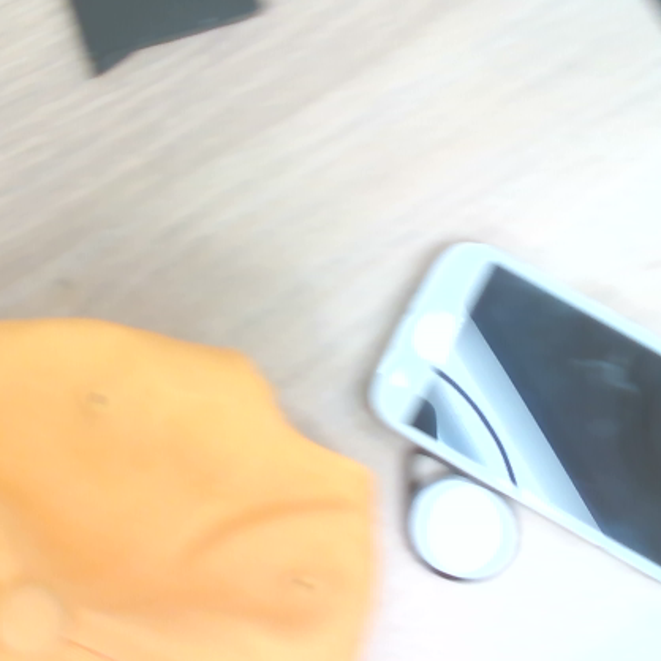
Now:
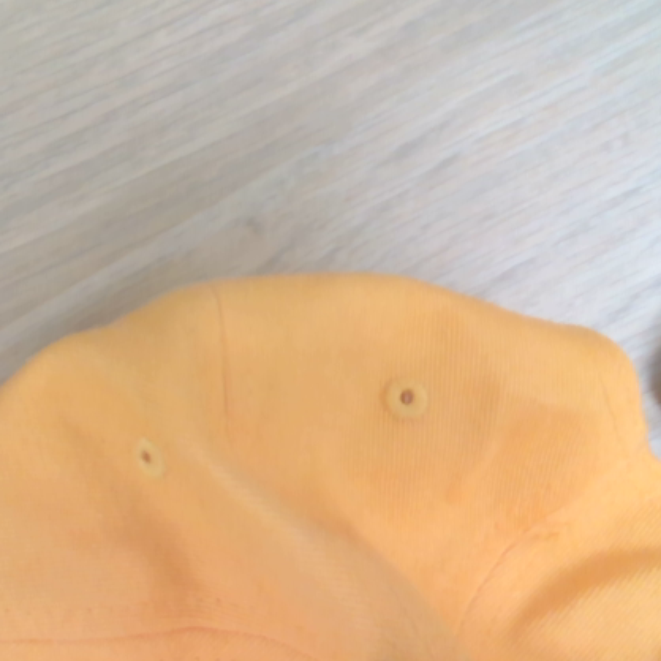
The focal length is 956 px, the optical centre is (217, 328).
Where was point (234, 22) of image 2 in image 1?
[47, 145]
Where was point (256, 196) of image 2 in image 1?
[65, 265]
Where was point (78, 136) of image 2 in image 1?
out of view
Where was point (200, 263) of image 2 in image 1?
[26, 312]
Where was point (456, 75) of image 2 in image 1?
[205, 179]
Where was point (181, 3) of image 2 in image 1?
[10, 133]
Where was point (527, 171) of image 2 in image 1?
[258, 246]
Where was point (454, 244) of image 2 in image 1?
[207, 298]
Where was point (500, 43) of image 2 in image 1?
[235, 156]
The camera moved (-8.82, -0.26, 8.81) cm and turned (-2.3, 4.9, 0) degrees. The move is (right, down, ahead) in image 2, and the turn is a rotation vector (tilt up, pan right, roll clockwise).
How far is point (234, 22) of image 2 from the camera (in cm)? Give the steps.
Match in image 1: (47, 145)
Lens distortion: small
Without the rotation = (47, 145) rotated by (2.3, -4.9, 0) degrees = (-41, 101)
Disparity in x = -41 - 234 = -275 px
Pixels from centre = -41 - 217 = -258 px
Depth = (focal length · move right - pixels from centre · move ahead) / disparity = (956 · (-8.82) - (-258) · 8.81) / (-275) = (-8431.92 - (-2272.98)) / (-275) = -6158.94 / (-275) = 22.4 cm
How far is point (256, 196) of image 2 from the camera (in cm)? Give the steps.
Match in image 1: (65, 265)
Lens distortion: small
Without the rotation = (65, 265) rotated by (2.3, -4.9, 0) degrees = (-21, 225)
Disparity in x = -21 - 256 = -277 px
Pixels from centre = -21 - 217 = -238 px
Depth = (focal length · move right - pixels from centre · move ahead) / disparity = (956 · (-8.82) - (-238) · 8.81) / (-277) = (-8431.92 - (-2096.78)) / (-277) = -6335.14 / (-277) = 22.9 cm
